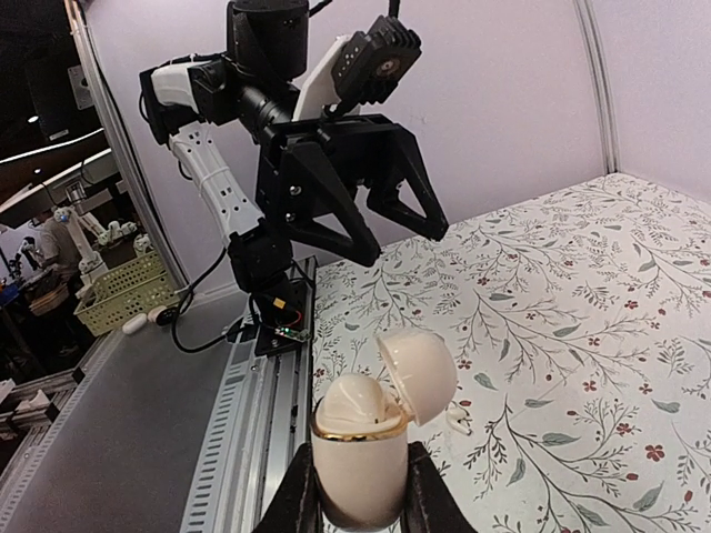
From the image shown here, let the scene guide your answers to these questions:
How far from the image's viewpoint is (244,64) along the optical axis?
0.811 feet

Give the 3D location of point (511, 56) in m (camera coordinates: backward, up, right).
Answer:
(-0.650, 0.425, 0.316)

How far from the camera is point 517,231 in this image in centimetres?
60.6

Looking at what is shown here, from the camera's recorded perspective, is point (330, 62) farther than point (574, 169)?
No

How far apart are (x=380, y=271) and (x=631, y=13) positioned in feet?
2.341

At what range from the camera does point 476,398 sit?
0.331 metres

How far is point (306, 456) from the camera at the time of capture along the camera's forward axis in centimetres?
8.3

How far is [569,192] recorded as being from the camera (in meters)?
0.683

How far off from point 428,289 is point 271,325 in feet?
0.766

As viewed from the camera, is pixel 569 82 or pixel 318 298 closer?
pixel 318 298

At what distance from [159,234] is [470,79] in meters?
0.708

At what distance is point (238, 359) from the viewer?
0.517 m

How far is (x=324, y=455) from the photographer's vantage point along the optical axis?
71 millimetres

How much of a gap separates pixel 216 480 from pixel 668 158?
90.1cm

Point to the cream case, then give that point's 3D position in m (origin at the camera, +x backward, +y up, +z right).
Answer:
[359,455], at (-0.069, -0.038, 0.001)

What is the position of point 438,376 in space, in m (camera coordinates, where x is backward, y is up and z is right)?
(-0.080, -0.025, 0.018)

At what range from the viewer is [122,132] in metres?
0.618

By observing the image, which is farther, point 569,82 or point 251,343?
point 569,82
